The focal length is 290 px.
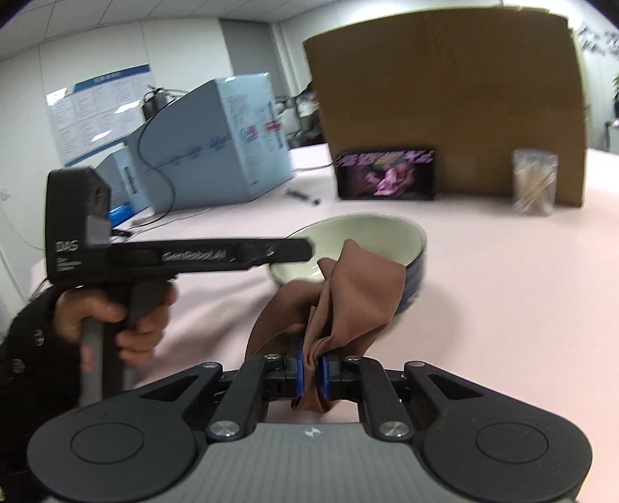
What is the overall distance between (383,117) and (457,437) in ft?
1.401

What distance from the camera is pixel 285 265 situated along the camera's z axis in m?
0.207

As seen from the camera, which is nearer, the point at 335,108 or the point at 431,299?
the point at 431,299

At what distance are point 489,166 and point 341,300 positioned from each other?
353mm

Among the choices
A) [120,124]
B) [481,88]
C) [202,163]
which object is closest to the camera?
[481,88]

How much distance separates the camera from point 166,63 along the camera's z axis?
2.203 meters

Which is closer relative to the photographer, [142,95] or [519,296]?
[519,296]

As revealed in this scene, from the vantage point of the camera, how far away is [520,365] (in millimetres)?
138

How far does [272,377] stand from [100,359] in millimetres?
161

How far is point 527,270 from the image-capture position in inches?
8.14

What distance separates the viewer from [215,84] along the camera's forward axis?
17.92 inches

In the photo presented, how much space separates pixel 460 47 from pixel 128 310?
462 mm

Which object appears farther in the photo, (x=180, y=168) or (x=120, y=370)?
(x=180, y=168)

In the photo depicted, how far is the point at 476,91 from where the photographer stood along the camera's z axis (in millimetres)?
275

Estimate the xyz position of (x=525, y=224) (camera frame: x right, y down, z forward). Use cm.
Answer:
(25.5, -6.0, 27.0)

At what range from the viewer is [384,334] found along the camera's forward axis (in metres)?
0.197

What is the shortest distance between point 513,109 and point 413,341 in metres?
0.331

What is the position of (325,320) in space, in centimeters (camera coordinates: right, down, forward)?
(0.7, 1.9, 12.2)

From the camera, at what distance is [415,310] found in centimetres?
20.8

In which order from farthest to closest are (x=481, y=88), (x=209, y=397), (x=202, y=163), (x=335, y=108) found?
(x=202, y=163), (x=335, y=108), (x=481, y=88), (x=209, y=397)

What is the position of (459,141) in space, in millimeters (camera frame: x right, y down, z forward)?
(207, -185, 332)

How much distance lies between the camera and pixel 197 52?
2462 millimetres

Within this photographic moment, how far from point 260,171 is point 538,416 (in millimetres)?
627
